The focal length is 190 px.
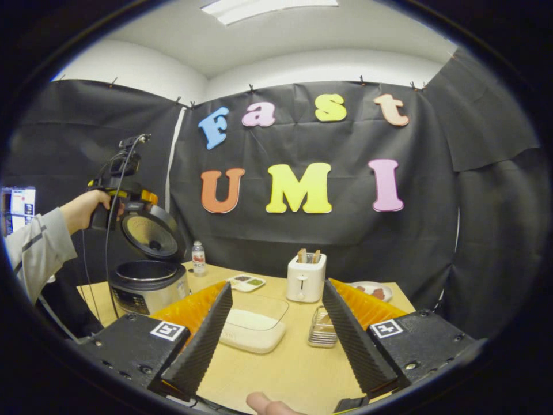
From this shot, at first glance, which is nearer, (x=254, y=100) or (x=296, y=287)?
(x=296, y=287)

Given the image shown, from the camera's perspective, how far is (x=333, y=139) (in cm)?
96.3

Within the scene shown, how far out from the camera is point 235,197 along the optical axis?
1.05 meters

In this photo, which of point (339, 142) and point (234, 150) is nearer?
point (339, 142)

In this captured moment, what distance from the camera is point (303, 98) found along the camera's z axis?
1052mm

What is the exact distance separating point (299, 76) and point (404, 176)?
123.2cm

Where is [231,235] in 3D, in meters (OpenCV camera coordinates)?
(-0.262, 0.183, 1.031)

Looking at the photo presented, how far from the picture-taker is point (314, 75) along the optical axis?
1128mm

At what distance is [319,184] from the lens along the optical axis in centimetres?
94.2

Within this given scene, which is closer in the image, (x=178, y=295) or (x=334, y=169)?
(x=178, y=295)

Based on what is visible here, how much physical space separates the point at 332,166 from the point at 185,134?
1106 millimetres

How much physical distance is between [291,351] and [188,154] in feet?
4.44

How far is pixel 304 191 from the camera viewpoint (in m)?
0.96

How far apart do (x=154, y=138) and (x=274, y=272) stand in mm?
1268

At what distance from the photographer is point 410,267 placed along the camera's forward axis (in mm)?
707

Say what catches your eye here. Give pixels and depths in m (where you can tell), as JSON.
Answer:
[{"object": "rice cooker", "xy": [149, 285], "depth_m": 0.344}, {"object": "counter", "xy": [276, 369]}, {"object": "small bottle", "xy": [199, 257], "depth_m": 0.764}, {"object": "wire chopstick holder", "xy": [323, 329]}, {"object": "white toaster", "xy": [305, 276], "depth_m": 0.562}]

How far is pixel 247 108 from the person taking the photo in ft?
3.71

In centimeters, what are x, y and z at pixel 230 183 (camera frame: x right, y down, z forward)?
(-28.0, -16.5, 107.7)
